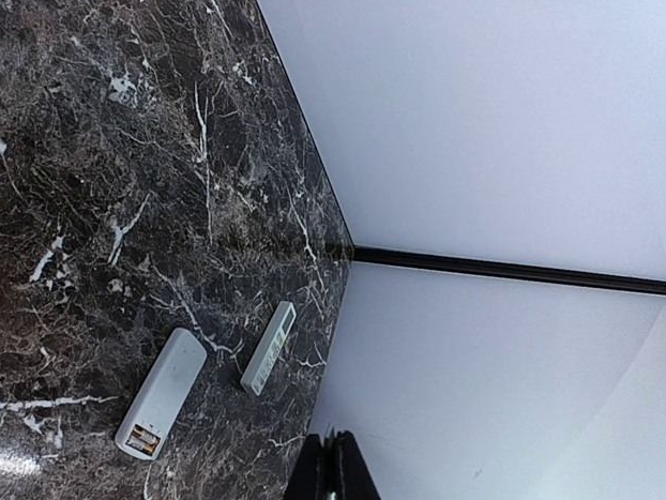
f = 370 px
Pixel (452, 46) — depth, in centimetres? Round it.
42
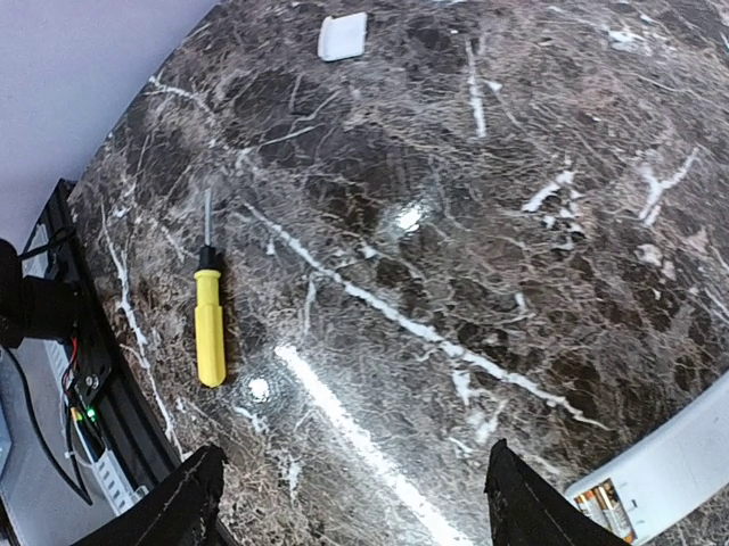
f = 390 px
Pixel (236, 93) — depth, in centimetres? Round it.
31
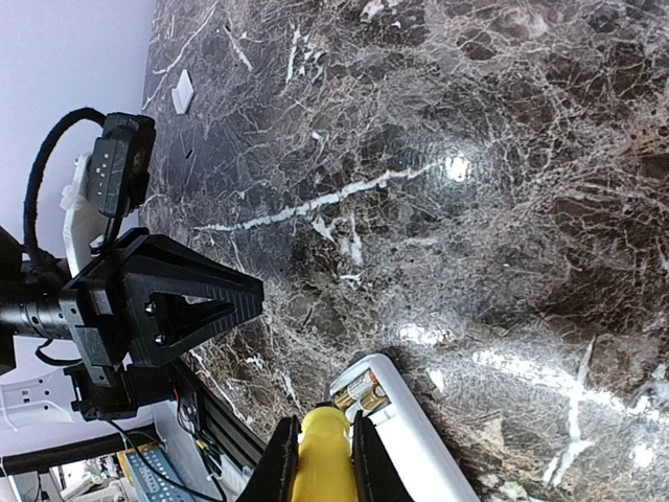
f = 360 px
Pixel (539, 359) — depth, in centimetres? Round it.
12
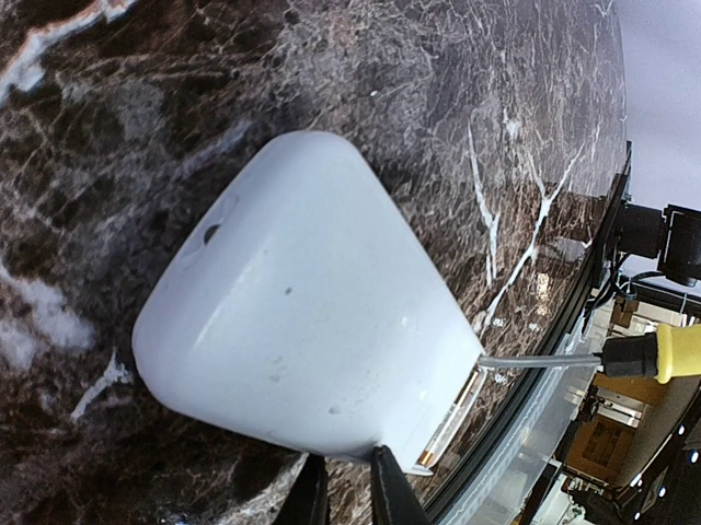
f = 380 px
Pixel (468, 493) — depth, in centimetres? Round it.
22
